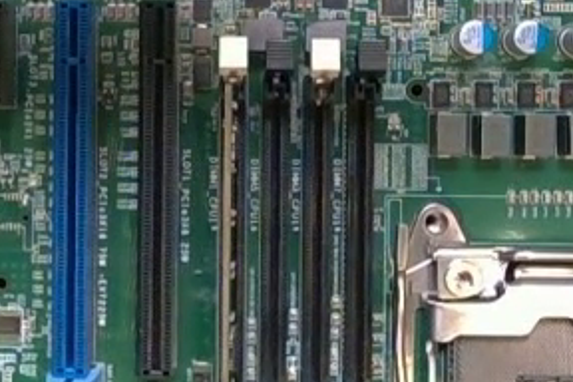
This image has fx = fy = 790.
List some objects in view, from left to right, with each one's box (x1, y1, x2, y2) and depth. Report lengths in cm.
1. cylindrical capacitor: [450, 20, 495, 60], 18.5 cm
2. cylindrical capacitor: [501, 20, 551, 60], 18.4 cm

